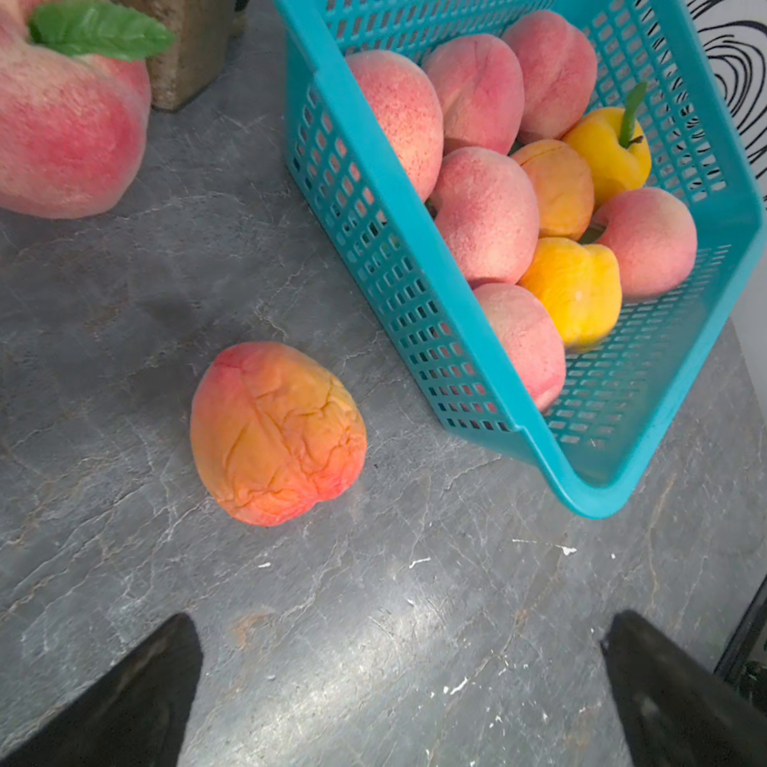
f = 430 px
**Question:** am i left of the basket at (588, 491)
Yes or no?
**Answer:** yes

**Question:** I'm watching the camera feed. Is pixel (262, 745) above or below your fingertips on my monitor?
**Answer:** In the frame, pixel (262, 745) is below the fingertips.

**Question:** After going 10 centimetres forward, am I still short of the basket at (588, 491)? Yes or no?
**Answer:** no

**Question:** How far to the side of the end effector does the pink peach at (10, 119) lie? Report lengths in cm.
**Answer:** About 11.9 centimetres left, I think.

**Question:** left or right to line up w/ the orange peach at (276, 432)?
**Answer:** My answer: left.

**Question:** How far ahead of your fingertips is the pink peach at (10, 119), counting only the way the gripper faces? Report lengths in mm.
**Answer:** Around 90 millimetres to go.

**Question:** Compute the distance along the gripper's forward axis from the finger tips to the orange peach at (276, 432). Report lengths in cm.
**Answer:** Looks like 7.3 centimetres.

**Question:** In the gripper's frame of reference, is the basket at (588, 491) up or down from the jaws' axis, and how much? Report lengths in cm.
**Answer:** The gripper should go 3.1 centimetres down.

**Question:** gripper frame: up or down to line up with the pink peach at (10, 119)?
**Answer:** It's up.

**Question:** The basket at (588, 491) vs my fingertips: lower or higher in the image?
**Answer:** In the image, the basket at (588, 491) appears higher than the fingertips.

